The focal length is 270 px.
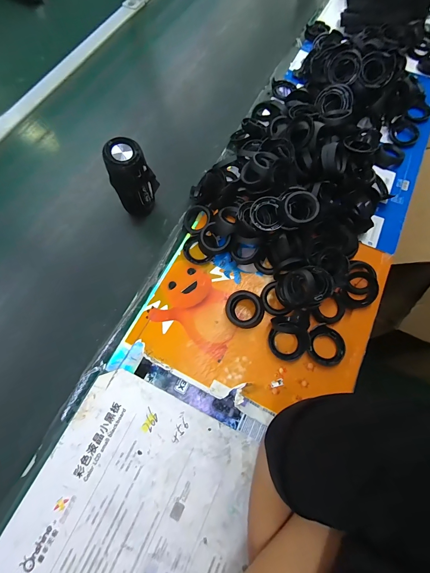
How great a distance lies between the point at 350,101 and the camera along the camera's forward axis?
0.549 meters

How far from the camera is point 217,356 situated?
18.07 inches

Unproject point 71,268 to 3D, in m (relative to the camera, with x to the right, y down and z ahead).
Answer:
(-0.323, -0.040, 0.612)

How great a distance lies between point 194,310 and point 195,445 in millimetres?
211

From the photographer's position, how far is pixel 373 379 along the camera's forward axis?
3.903 feet

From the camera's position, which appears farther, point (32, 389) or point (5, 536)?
point (32, 389)

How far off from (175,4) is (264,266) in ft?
3.228

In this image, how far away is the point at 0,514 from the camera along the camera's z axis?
377 mm

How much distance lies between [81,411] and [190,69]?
90.1cm

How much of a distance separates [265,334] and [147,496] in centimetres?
29.4

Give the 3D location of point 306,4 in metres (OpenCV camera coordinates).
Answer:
(0.297, -0.918, 0.885)

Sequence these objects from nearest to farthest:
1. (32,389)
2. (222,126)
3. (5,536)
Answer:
(5,536)
(32,389)
(222,126)

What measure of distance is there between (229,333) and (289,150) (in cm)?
35.5

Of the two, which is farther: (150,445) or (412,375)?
(412,375)

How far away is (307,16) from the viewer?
0.831 m

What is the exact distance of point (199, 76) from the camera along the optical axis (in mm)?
762

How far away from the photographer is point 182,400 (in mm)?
431

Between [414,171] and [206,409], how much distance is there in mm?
656

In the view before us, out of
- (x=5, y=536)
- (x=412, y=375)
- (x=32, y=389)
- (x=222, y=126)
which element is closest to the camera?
(x=5, y=536)

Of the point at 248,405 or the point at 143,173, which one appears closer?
the point at 248,405

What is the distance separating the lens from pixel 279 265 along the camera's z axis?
18.70 inches

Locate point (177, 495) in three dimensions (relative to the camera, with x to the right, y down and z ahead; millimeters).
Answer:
(-53, 299, 388)

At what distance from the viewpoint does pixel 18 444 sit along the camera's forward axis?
53.6 centimetres
